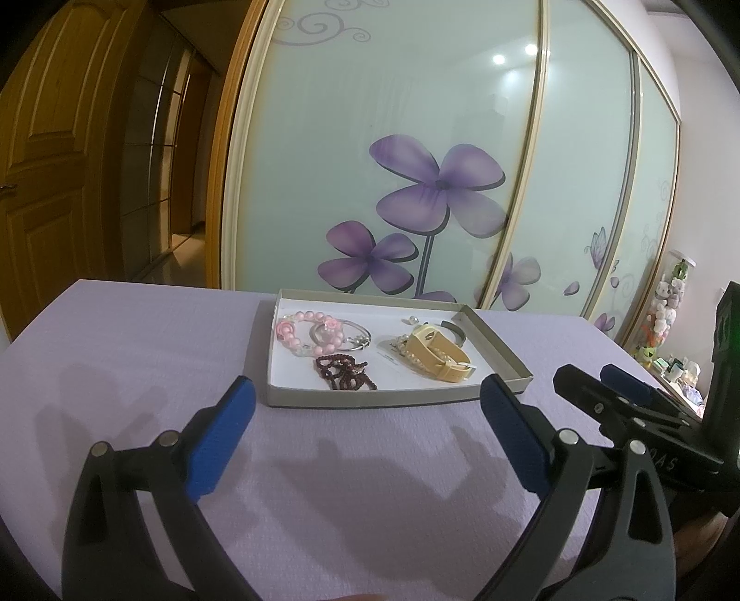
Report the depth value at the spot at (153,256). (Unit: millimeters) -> ~1903 mm
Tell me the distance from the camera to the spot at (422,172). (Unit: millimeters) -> ~698 mm
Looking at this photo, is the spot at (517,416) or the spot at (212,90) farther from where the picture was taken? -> the spot at (212,90)
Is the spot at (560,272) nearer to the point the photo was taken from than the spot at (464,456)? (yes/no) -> no
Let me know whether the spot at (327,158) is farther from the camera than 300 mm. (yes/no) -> yes
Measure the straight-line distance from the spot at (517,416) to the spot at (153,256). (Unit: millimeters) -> ~2672 mm
